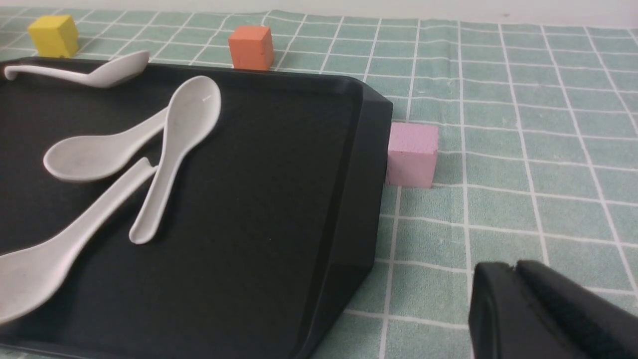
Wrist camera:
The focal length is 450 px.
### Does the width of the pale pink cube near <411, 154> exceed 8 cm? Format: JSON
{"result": false}

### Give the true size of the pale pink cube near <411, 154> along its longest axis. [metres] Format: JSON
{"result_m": 0.048}

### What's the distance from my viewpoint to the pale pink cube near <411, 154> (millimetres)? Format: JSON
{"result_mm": 318}

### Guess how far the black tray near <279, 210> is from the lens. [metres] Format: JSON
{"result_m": 0.320}

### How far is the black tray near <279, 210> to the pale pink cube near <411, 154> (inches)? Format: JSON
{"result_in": 4.0}

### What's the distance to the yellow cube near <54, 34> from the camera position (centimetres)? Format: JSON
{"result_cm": 48.4}

